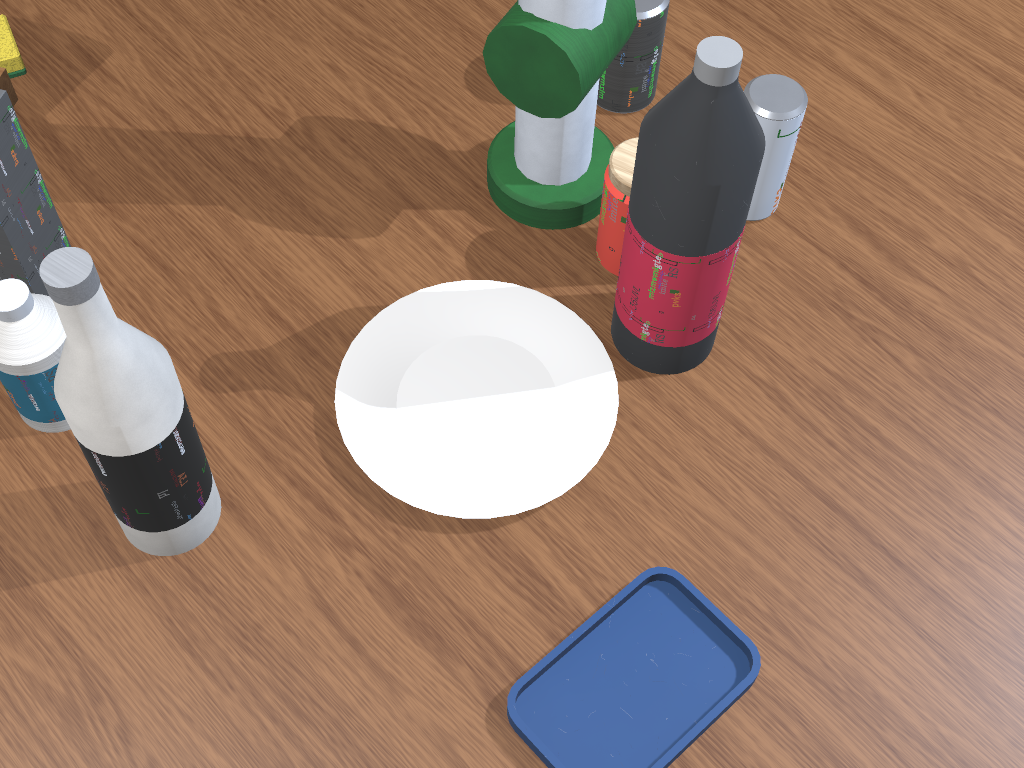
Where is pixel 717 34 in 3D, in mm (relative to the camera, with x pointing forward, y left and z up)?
(1296, -207, 351)

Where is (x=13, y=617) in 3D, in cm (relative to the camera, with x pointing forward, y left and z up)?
(94.1, 36.4, -17.0)

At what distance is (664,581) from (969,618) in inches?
8.93

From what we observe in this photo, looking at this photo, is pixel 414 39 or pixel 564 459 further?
pixel 414 39

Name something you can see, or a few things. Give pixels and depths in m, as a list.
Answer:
- bottle [687,214]: 0.902 m

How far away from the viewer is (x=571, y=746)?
89.4 cm

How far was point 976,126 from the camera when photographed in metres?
1.233

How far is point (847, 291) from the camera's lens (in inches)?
44.14

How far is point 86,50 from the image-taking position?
1.265 m

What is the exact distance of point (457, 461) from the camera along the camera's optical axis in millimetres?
1016

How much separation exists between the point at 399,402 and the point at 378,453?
0.055 m

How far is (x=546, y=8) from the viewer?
975mm

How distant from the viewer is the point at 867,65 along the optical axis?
127.6 centimetres

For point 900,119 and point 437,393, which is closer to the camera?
point 437,393

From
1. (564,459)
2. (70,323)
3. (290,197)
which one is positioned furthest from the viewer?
(290,197)

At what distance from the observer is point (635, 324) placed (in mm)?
1031

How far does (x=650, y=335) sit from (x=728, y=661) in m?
0.262

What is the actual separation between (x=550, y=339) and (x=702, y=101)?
28.6 cm
